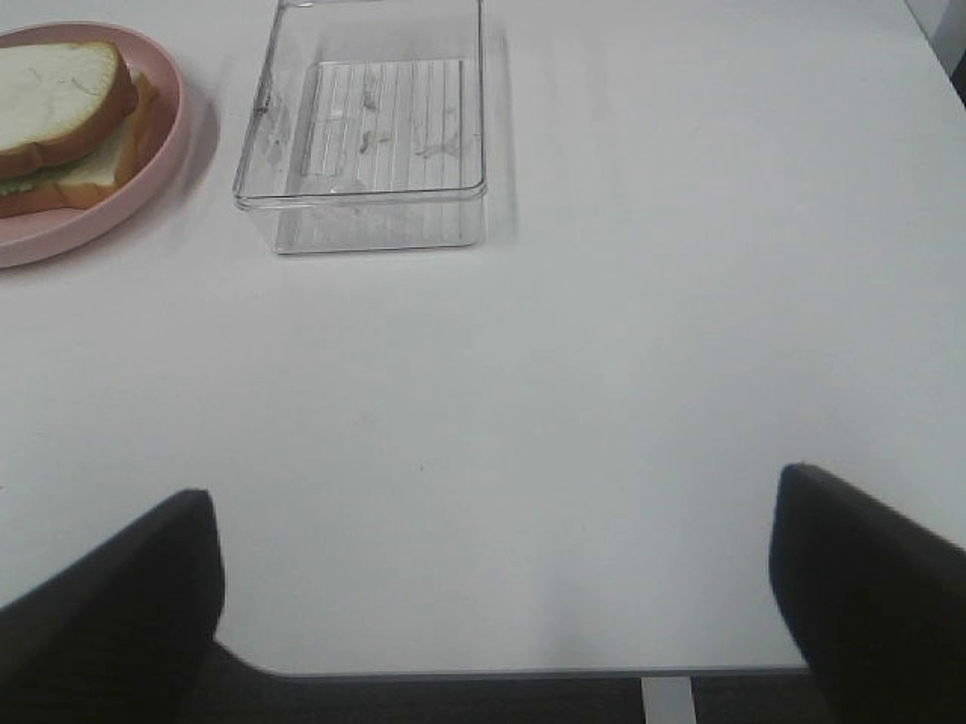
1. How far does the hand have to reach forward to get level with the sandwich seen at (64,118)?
~344 millimeters.
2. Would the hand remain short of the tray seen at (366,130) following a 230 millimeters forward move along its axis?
Yes.
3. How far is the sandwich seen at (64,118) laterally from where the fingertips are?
227 millimeters left.
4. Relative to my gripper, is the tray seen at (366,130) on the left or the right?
Left.
